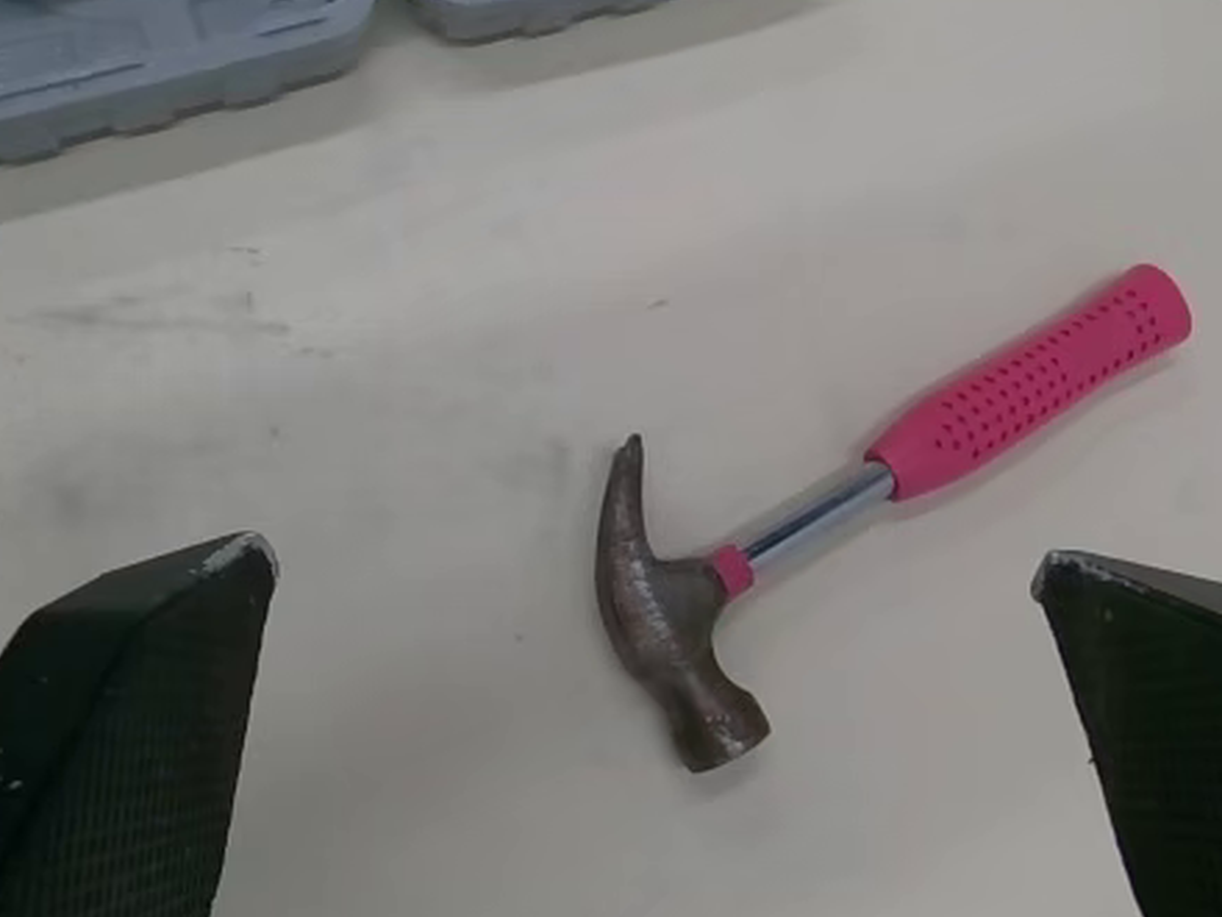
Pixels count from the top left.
Prompt: width of the handle in centimetres? Tell me briefly.
Response: Best guess: 2.2cm.

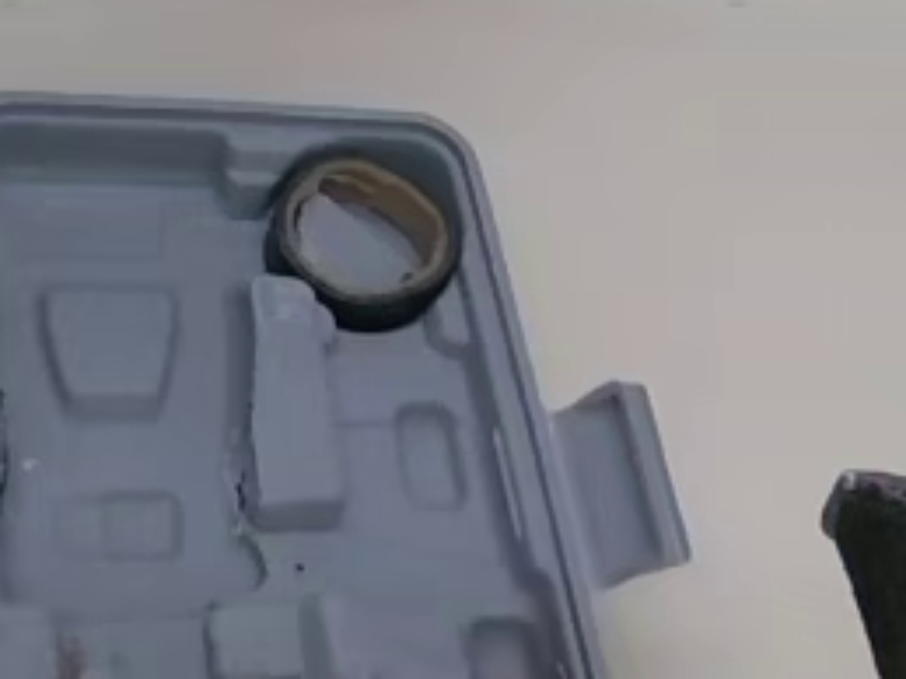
Prompt: width of the black tape roll in centimetres? Tell me briefly.
Response: Best guess: 4.2cm.

